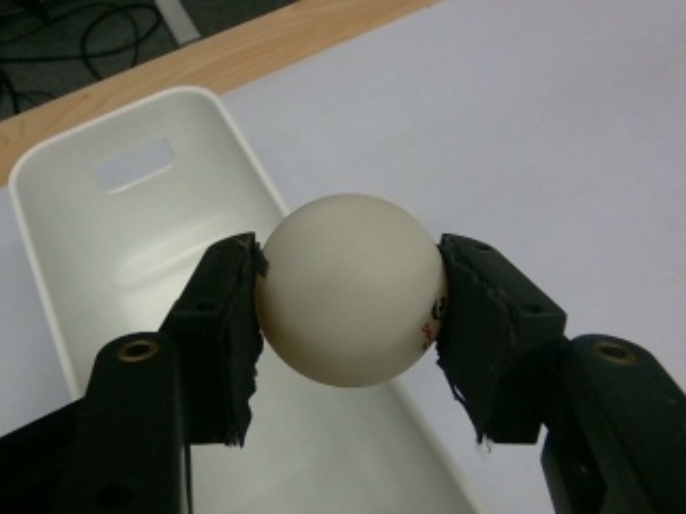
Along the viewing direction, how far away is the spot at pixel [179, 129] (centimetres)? About 22.6 centimetres.
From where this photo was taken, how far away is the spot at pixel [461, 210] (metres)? About 0.291 metres.
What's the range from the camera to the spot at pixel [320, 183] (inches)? About 11.9 inches.
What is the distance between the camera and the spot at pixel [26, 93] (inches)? About 50.7 inches.
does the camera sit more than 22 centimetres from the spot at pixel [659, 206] Yes.
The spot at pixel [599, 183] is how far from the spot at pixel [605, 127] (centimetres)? About 4.8 centimetres.
